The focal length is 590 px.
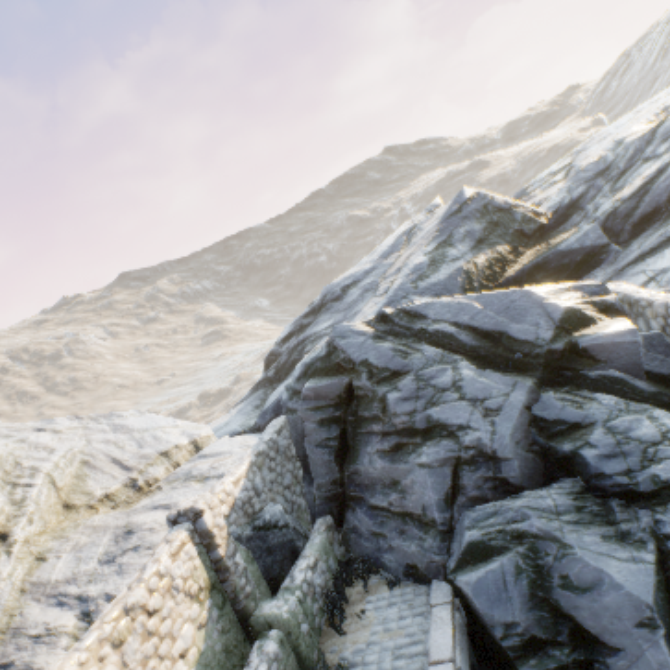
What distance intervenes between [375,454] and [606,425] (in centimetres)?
412

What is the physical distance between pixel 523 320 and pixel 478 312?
864mm

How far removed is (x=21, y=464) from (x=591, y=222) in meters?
18.1

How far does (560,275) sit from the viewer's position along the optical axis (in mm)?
17490

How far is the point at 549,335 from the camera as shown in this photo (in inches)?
461

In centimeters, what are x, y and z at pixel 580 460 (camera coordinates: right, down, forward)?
(390, 209, 1003)

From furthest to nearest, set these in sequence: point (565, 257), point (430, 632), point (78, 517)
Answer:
point (565, 257)
point (78, 517)
point (430, 632)

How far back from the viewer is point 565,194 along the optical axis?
2124 centimetres

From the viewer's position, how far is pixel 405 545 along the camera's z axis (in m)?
11.1

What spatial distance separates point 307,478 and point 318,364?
9.81ft

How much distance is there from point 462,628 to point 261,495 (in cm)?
482

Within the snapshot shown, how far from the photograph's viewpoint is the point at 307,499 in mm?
14603

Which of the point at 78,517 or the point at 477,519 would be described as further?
the point at 78,517

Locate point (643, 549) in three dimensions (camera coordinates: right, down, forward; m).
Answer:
(4.40, 3.16, 9.01)

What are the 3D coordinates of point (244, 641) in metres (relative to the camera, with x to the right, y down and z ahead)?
(-1.54, 5.20, 9.49)

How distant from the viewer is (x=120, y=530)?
1246cm

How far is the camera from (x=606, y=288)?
13.2 metres

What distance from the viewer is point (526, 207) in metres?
20.5

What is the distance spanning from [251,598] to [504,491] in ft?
15.4

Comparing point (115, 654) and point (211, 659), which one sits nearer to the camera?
point (115, 654)

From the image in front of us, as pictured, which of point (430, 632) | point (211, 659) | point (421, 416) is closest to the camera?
point (211, 659)

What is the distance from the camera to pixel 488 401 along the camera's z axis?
427 inches

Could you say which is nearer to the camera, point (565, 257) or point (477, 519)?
point (477, 519)
